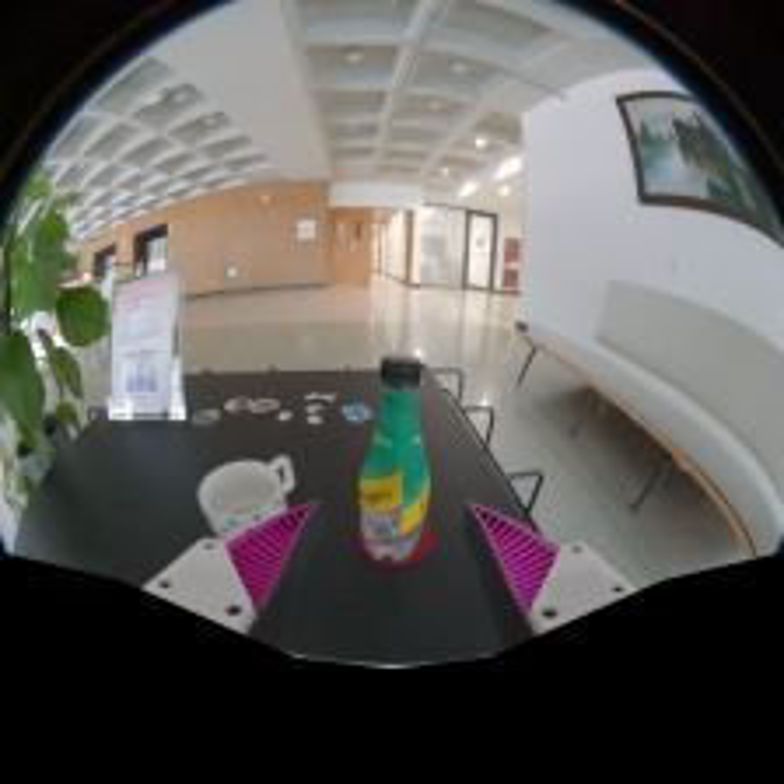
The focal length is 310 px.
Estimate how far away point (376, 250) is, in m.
7.17
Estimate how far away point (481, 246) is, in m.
7.21
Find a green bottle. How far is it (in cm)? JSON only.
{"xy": [397, 477], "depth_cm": 23.4}
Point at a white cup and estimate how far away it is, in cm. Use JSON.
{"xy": [239, 495], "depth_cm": 30.2}
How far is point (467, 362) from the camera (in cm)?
221.6
